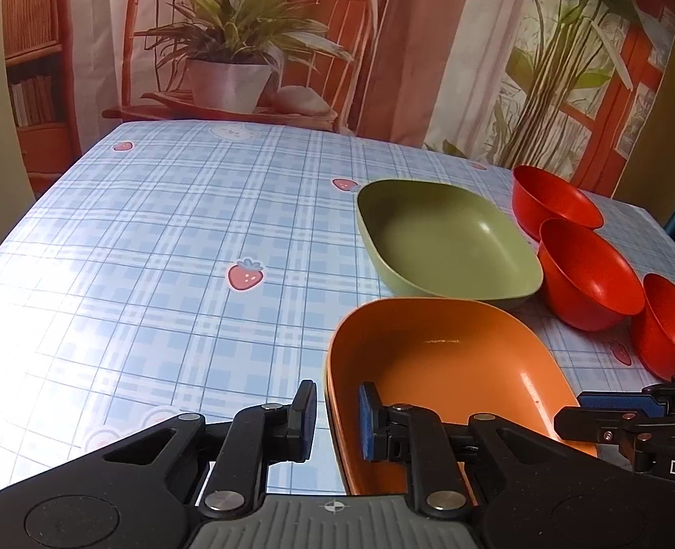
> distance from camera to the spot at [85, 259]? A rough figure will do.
25cm
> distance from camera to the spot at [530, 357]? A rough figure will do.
21cm
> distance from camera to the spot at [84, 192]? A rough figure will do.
32cm
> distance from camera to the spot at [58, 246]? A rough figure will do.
26cm
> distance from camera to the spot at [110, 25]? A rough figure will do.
46cm
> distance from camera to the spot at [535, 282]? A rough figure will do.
27cm
